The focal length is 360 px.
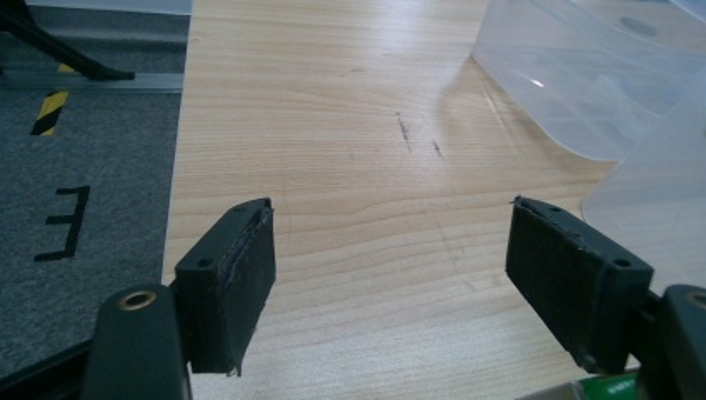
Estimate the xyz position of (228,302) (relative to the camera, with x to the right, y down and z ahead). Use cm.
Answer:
(-2.4, 2.0, 7.0)

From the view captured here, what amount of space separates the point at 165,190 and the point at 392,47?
72.8 cm

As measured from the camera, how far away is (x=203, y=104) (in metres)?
0.243

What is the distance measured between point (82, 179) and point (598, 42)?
100.7cm

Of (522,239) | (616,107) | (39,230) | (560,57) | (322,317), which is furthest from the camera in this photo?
(39,230)

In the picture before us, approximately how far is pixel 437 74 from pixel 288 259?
0.219 metres

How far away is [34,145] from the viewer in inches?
34.73

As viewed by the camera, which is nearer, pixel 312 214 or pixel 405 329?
pixel 405 329

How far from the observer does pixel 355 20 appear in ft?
1.155

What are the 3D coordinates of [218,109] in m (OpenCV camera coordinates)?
(-0.090, -0.061, 0.242)

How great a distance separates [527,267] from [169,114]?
1.117m

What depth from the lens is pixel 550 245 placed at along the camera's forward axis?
0.085 m

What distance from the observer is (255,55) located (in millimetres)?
287

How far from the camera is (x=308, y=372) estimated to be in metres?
0.152

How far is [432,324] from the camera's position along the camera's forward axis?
6.87 inches

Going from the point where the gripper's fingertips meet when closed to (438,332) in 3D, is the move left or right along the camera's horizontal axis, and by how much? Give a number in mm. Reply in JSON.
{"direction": "right", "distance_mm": 31}

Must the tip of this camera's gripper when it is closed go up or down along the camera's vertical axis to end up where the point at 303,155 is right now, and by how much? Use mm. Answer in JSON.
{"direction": "up", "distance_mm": 36}

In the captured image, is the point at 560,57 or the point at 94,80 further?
the point at 94,80

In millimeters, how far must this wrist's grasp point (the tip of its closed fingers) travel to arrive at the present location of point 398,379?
83

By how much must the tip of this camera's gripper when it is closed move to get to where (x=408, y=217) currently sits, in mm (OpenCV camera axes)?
(23, 3, 99)

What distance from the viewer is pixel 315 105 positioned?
0.856 feet

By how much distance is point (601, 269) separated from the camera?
2.79 inches

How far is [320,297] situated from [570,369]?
0.124 meters

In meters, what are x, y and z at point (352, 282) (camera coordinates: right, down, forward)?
(-0.001, 0.041, 0.181)

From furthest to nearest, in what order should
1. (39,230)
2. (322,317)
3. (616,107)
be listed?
(39,230) → (616,107) → (322,317)

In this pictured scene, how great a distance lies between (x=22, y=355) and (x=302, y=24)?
731 millimetres
